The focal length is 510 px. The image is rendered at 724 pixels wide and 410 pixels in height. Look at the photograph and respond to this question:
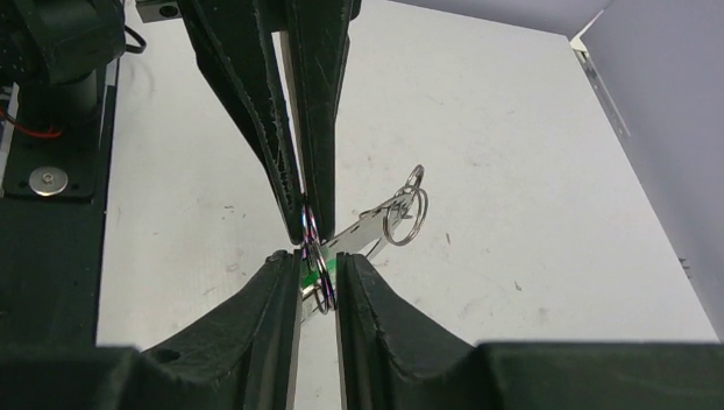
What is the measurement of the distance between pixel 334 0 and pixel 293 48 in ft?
0.050

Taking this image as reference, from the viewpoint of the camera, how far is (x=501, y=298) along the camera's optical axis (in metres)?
0.549

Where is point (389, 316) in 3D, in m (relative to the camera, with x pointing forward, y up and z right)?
(0.094, -0.021, 0.005)

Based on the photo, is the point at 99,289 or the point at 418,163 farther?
the point at 418,163

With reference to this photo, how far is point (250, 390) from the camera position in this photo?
6.8cm

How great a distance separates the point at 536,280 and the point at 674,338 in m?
0.195

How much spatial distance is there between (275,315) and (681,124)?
2.729ft

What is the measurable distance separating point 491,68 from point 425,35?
111 millimetres

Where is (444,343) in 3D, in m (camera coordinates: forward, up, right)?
(0.082, -0.022, 0.013)

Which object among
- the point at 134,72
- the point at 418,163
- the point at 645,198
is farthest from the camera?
the point at 645,198

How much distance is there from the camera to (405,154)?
0.604m

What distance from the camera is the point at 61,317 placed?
1.215ft

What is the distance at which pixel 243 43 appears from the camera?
0.402ft

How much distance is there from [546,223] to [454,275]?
0.169m

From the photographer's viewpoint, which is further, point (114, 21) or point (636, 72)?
point (636, 72)

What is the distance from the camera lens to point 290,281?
127 mm

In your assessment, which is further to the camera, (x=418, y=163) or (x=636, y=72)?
(x=636, y=72)

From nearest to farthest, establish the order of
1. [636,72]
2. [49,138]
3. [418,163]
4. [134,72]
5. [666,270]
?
[49,138] < [134,72] < [418,163] < [666,270] < [636,72]

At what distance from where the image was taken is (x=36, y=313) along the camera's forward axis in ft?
1.195

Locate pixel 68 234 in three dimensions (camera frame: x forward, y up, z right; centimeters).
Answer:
(40.2, -2.5, -24.4)

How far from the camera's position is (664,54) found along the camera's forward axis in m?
0.784

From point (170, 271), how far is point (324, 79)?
0.344 meters

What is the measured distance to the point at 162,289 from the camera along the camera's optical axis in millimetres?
414
